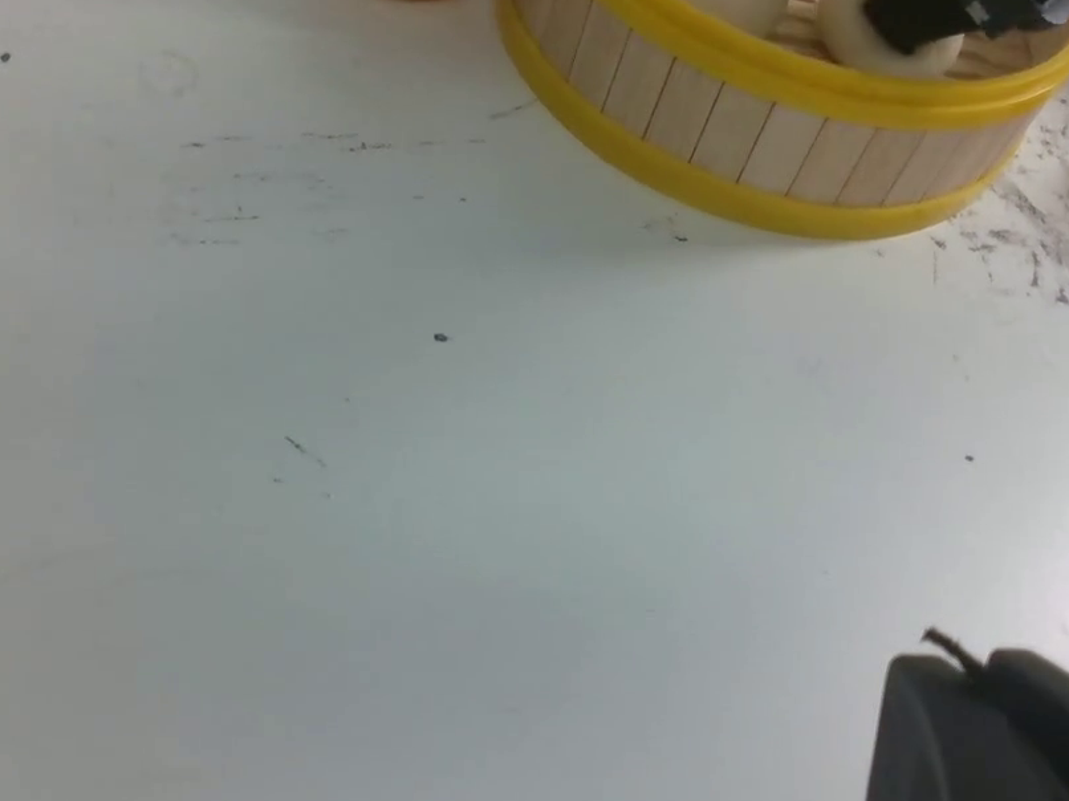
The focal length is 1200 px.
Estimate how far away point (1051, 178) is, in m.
0.487
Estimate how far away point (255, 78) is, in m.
0.424
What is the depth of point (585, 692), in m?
0.316
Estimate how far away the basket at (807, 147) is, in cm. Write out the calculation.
Physical span ~ 19.2 cm
Opposite edges: (502, 38), (1025, 129)
Span in the image = sqrt((1025 - 502)**2 + (129 - 38)**2) = 531 px
Distance from the camera = focal length * physical span / span in the image = 1200 * 19.2 / 531 = 43.4 cm
